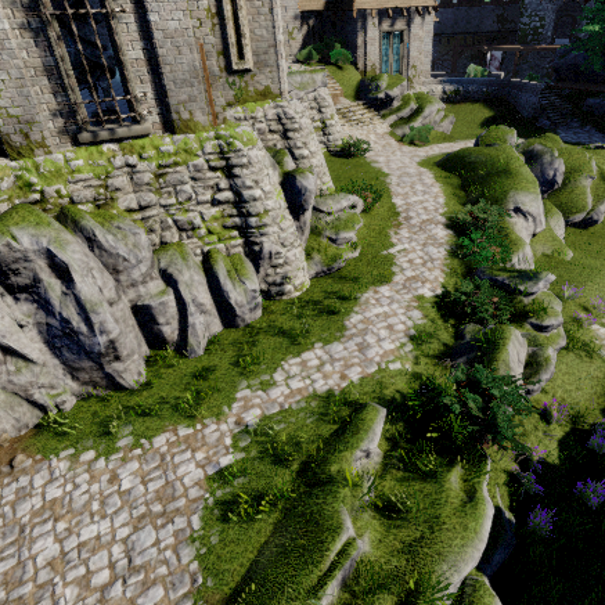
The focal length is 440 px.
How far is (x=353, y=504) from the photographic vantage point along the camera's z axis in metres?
8.10

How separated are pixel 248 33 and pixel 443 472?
1426cm

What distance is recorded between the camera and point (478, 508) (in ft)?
25.5

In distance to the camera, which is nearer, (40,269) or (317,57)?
(40,269)

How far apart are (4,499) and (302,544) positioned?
6579mm

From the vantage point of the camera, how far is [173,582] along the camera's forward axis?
25.6 ft

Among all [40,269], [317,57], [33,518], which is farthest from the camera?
[317,57]

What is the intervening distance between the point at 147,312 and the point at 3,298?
3.08 m

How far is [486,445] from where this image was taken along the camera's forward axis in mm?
9302

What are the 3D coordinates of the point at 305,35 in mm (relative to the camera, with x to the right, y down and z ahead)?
(299, -19644, 32203)

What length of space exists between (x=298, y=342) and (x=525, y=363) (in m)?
6.29

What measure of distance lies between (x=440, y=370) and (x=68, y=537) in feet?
29.8

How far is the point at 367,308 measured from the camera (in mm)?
13519

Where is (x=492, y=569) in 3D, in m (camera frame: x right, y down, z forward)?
(3.76, 5.26, 8.57)

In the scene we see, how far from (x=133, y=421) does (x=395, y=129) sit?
24.2 meters

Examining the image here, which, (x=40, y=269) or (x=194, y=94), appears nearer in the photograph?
(x=40, y=269)

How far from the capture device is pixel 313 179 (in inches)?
561

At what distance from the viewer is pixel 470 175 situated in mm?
20093

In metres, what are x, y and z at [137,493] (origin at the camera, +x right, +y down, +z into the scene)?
(-3.28, 3.85, 9.33)

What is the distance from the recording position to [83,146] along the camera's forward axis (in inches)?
456

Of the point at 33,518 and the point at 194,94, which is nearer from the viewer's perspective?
the point at 33,518

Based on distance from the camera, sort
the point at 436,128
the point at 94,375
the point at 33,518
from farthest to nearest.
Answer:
the point at 436,128, the point at 94,375, the point at 33,518

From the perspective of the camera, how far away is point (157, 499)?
30.0 ft
